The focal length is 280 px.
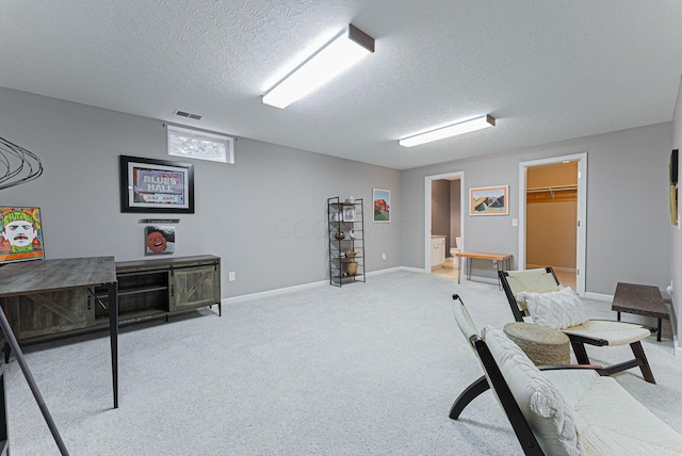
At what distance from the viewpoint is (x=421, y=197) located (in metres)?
6.58

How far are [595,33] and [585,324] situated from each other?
215 cm

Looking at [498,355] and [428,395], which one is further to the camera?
[428,395]

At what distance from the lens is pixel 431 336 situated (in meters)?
2.91

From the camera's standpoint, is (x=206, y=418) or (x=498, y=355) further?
(x=206, y=418)

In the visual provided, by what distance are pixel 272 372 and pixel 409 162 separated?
506cm

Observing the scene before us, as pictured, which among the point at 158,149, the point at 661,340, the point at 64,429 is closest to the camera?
the point at 64,429

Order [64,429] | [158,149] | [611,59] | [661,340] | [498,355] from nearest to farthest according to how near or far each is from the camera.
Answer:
[498,355], [64,429], [611,59], [661,340], [158,149]

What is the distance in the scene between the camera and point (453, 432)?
1580 millimetres

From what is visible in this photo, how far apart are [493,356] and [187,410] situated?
1836 millimetres

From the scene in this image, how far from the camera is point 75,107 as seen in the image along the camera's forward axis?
3.04 meters

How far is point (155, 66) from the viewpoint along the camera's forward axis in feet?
7.79

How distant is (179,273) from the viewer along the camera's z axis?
10.8ft

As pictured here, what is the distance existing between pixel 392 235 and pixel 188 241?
4.43 metres

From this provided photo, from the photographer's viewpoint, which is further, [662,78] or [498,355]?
[662,78]

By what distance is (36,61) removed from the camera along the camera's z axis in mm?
2283

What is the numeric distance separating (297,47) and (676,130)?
159 inches

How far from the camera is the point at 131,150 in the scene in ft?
11.0

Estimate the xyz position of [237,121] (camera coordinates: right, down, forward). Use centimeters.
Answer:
(-133, -136, 363)

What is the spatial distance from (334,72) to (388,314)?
2787mm

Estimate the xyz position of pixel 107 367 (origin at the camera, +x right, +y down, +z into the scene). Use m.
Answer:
(-1.91, 1.14, 2.31)

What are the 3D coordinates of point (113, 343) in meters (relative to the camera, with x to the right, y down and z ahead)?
(-1.42, 0.72, 1.77)

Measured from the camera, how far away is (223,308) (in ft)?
12.8
